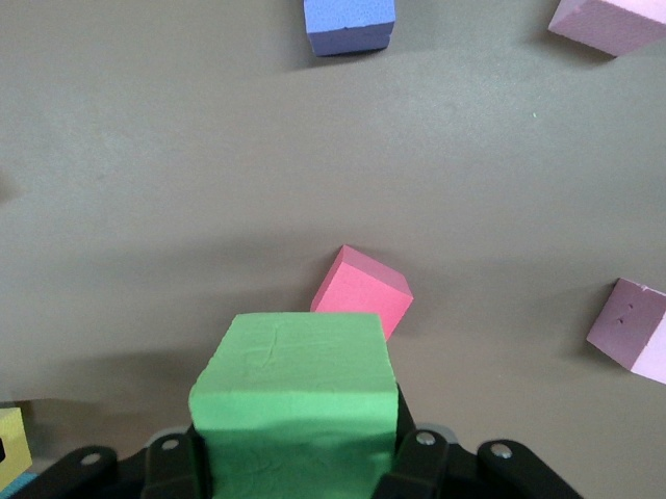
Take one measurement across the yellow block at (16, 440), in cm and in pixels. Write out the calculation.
Real size ≈ 5.8 cm
Edges: (16, 409), (16, 477)
Apparent size = 477 - 409 = 68 px
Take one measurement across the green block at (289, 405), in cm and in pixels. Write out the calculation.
Real size ≈ 5.9 cm
Edges: (189, 405), (396, 405)
Apparent size = 396 - 189 = 207 px
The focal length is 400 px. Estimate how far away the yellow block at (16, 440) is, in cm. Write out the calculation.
Depth = focal length · real size / apparent size = 400 · 5.8 / 68 = 34.1 cm
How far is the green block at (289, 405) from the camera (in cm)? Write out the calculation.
Depth = focal length · real size / apparent size = 400 · 5.9 / 207 = 11.4 cm
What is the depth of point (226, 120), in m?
0.330
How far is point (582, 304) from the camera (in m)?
0.346
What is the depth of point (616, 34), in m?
0.278
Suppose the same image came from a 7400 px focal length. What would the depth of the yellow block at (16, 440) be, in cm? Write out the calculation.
Depth = focal length · real size / apparent size = 7400 · 5.8 / 68 = 631.2 cm
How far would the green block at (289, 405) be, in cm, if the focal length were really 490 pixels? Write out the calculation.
Depth = focal length · real size / apparent size = 490 · 5.9 / 207 = 14.0 cm
